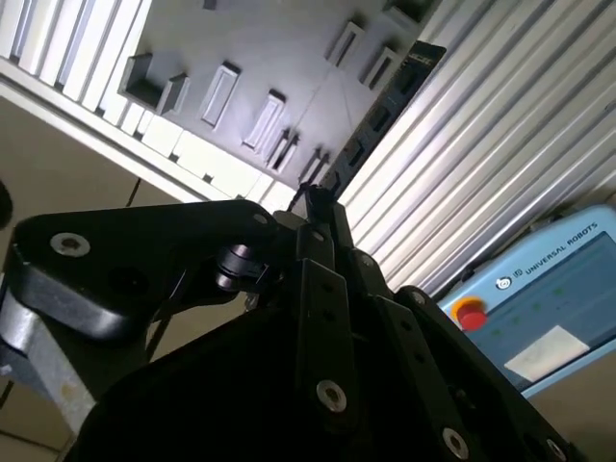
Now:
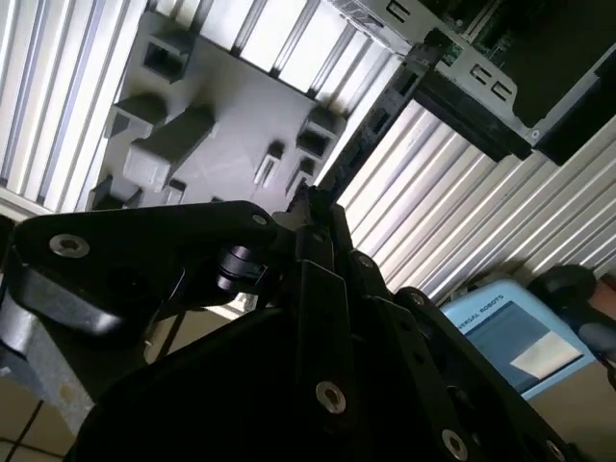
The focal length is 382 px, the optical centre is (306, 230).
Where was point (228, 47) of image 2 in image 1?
out of view
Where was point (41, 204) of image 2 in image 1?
[60, 91]
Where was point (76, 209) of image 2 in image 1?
[101, 101]
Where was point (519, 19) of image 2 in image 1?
out of view
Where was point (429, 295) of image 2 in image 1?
[501, 230]
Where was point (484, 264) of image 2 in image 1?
[569, 192]
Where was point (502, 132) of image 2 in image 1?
out of view
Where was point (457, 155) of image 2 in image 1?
[563, 48]
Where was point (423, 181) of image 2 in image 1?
[518, 81]
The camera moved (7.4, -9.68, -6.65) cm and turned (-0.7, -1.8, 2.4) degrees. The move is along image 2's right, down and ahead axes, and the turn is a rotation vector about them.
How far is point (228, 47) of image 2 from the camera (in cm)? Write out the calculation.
In image 1: out of view, so can't triangulate
Depth ≈ 34.5 cm
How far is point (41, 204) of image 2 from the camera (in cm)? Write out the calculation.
In image 1: (60, 91)
Lens distortion: small
Without the rotation = (60, 91) rotated by (0.7, 1.8, -2.4) degrees = (70, 99)
Shift in y = 99 − 204 = -105 px
Pixels from centre = 99 − 230 = -131 px
Depth = (focal length × move down − pixels from centre × move ahead) ÷ shift = (382 × (-9.68) − (-131) × (-6.65)) ÷ (-105) = (-3697.76 − 871.15) ÷ (-105) = -4568.91 ÷ (-105) = 43.5 cm
